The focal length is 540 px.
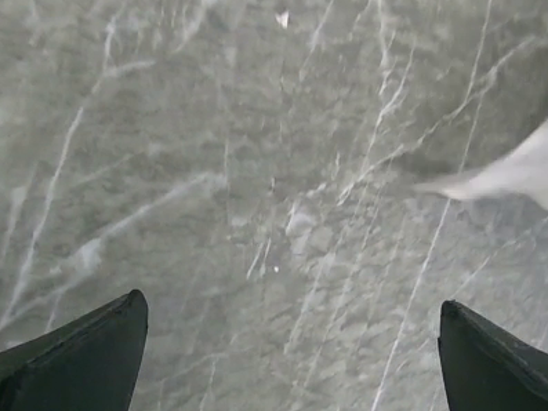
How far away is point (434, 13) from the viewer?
1.421 feet

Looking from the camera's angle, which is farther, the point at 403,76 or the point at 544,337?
the point at 544,337

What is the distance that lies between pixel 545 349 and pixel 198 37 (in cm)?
50.4

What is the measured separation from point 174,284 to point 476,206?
297 mm

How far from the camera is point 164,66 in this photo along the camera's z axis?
307 millimetres

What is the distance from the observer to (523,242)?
1.750 feet

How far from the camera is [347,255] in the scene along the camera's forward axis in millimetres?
393

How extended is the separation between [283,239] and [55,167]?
14.6 centimetres

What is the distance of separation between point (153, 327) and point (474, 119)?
1.074 ft

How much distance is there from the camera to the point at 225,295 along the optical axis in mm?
336

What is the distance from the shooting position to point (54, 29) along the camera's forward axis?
27.5 cm

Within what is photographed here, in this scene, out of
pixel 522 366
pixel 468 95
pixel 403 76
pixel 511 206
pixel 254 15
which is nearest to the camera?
pixel 522 366

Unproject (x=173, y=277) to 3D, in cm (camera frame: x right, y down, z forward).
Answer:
(-5.8, 4.2, 31.5)

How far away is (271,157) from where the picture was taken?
1.151 ft

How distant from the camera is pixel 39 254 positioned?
0.274 meters

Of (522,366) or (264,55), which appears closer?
(522,366)

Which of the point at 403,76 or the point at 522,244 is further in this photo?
the point at 522,244

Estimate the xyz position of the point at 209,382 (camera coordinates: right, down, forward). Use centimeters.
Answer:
(-4.0, 11.0, 33.2)

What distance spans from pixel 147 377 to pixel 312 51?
23.0 centimetres

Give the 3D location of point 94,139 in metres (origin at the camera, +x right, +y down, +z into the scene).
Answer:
(-0.092, -0.033, 0.288)

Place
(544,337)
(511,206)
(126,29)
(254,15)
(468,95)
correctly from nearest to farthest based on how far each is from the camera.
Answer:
(126,29), (254,15), (468,95), (511,206), (544,337)

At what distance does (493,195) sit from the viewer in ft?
1.625

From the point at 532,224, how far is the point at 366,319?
0.246 metres
